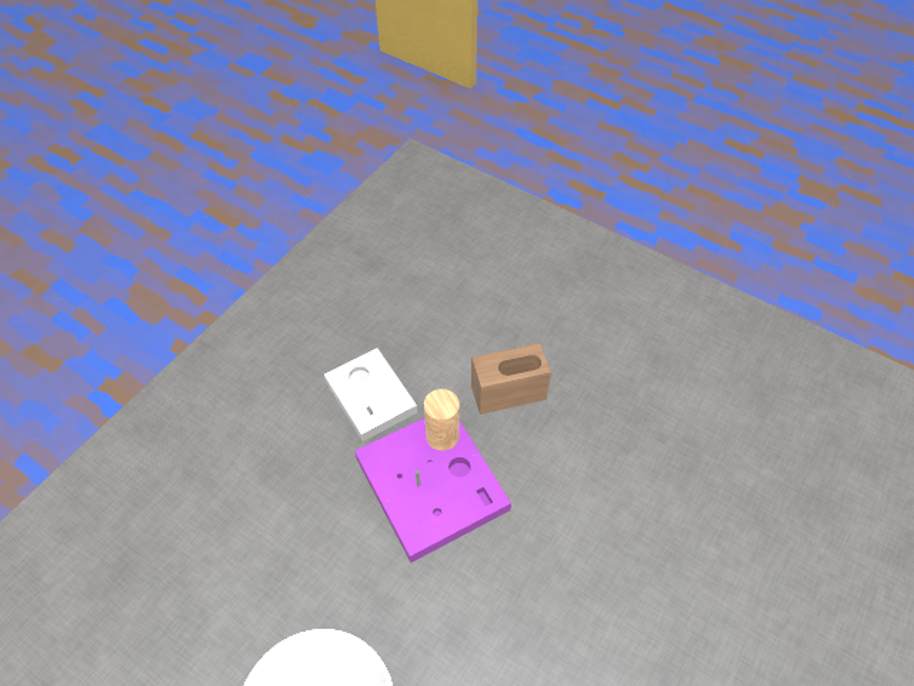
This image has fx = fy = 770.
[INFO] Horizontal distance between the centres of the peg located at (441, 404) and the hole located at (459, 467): 4.3 cm
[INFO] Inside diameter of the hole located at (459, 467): 2.4 cm
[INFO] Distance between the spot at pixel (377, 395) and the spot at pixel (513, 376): 16.1 cm
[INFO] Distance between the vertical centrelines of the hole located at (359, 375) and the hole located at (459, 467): 16.9 cm
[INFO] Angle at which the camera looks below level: 55°
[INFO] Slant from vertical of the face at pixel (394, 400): 90°
